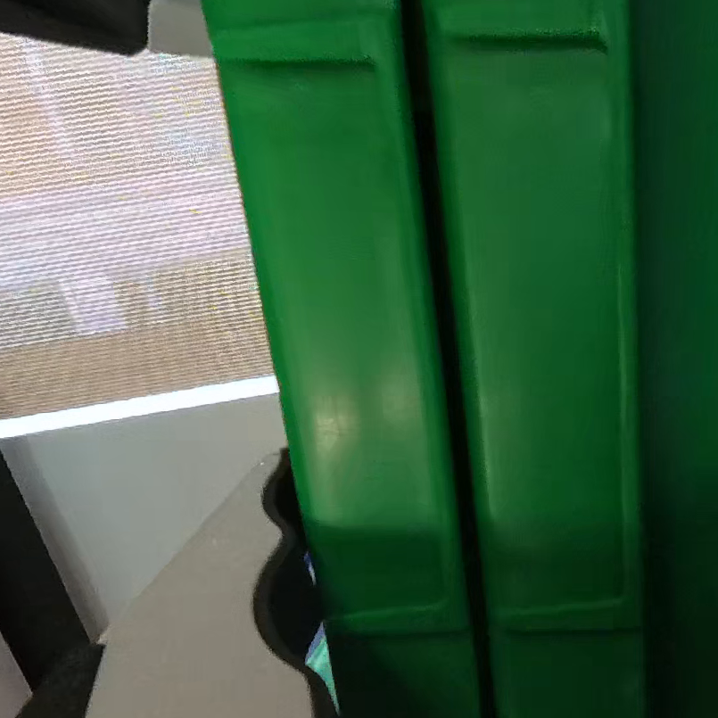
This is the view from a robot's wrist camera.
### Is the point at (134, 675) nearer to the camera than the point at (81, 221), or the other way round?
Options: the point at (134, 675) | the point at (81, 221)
the point at (134, 675)

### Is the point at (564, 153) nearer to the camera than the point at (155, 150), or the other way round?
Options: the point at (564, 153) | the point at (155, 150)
the point at (564, 153)

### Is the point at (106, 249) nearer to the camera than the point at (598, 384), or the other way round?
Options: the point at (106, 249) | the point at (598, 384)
the point at (598, 384)

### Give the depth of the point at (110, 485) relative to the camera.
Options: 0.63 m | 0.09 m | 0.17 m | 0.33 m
0.63 m

